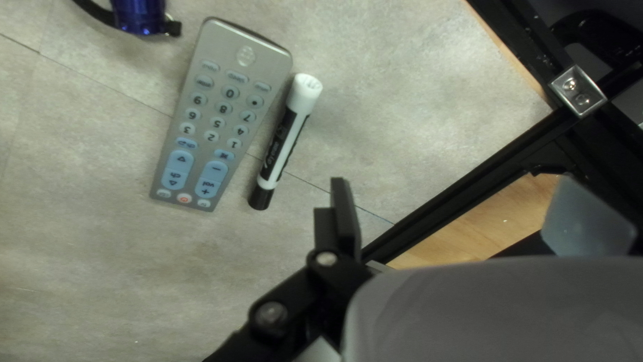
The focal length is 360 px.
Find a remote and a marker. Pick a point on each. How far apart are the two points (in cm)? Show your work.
Remote: pixel (239, 65), depth ≈ 18.9 cm
Marker: pixel (304, 93), depth ≈ 21.7 cm
Offset across the image ≈ 3.4 cm
Depth offset = 21.7 − 18.9 = 2.8 cm
Straight-line distance = √(offset across the image² + depth offset²) = √(3.4² + 2.8²) = 4.4 cm
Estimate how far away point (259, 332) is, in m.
0.09
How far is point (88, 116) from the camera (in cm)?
23.6
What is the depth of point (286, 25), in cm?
20.5
